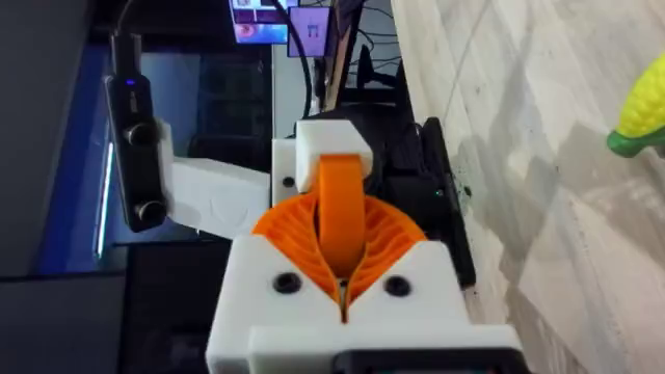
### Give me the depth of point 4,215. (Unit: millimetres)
1738

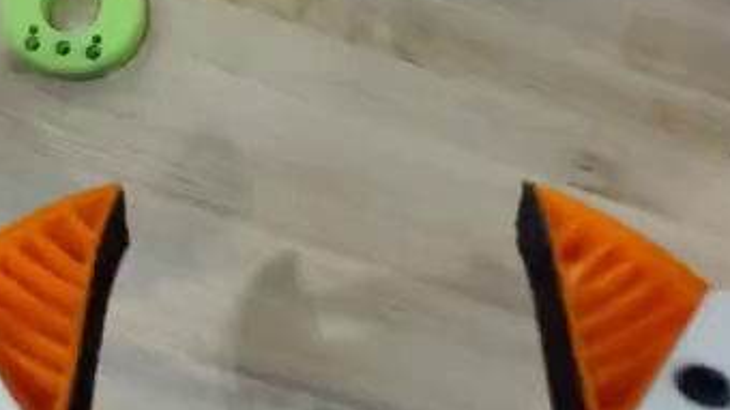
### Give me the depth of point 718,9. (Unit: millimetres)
562

